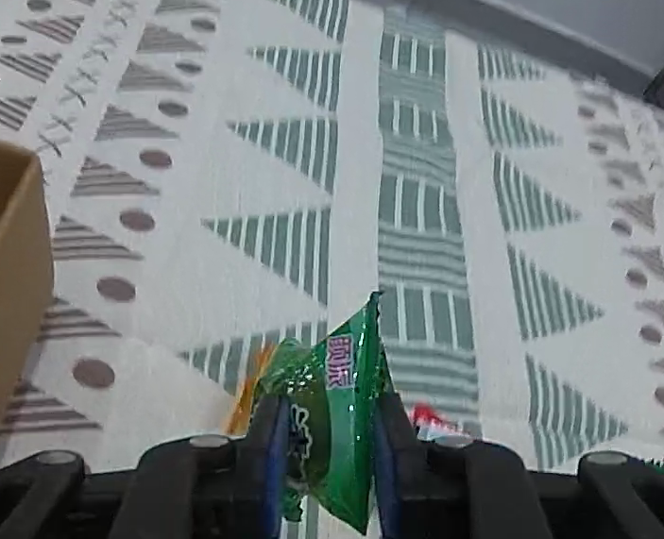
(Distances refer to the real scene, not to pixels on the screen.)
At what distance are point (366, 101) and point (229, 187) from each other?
144mm

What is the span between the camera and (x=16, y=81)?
0.395 meters

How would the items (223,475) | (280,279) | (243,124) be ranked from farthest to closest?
1. (243,124)
2. (280,279)
3. (223,475)

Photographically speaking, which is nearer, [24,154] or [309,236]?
[24,154]

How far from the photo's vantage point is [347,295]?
1.231ft

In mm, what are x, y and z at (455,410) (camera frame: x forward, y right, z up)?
(351, 63, -72)

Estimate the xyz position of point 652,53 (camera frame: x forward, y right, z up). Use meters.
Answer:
(1.596, 0.815, 0.543)

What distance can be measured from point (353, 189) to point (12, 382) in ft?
0.798

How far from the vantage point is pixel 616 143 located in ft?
1.834

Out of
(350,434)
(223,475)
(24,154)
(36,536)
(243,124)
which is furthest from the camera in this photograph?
(243,124)

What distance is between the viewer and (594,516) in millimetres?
89

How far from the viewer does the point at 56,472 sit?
9.1cm

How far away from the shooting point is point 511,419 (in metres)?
0.357

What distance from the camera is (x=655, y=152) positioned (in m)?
0.572

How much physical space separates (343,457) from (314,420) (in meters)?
0.010

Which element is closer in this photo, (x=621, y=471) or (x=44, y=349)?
(x=621, y=471)

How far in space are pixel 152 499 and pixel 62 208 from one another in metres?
0.289

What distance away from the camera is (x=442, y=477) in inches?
4.10

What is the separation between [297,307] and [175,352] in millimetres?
72

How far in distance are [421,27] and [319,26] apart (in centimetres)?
9.6

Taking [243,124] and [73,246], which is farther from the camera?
[243,124]

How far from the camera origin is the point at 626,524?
0.255 ft

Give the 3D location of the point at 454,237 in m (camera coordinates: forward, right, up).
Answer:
(0.429, 0.075, 0.020)
